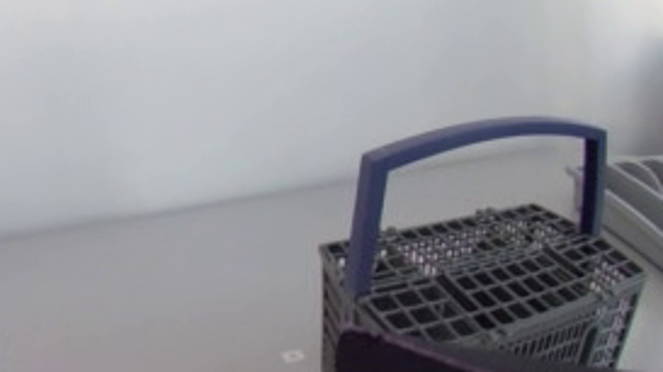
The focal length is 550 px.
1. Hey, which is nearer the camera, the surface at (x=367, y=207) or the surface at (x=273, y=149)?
The surface at (x=367, y=207), I think.
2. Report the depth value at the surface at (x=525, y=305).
The depth is 335 mm.
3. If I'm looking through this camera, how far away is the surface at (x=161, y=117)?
The depth is 740 mm.
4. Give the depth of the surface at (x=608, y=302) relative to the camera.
Approximately 367 mm.
